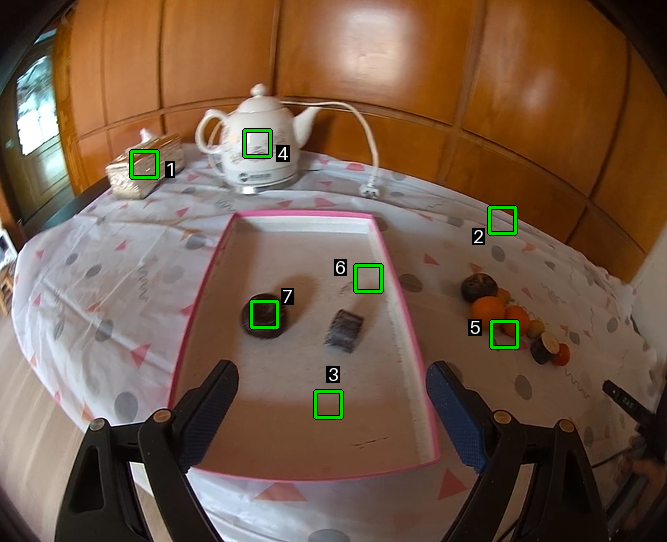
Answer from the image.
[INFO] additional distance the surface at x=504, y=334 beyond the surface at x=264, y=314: 4.7cm
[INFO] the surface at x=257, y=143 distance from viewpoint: 35.6cm
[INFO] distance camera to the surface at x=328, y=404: 18.5cm
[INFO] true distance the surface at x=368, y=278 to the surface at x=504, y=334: 18.3cm
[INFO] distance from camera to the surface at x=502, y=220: 44.6cm
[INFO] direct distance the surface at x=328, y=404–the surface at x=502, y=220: 51.1cm
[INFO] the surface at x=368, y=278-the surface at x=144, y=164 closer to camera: the surface at x=368, y=278
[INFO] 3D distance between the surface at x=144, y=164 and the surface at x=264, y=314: 46.4cm
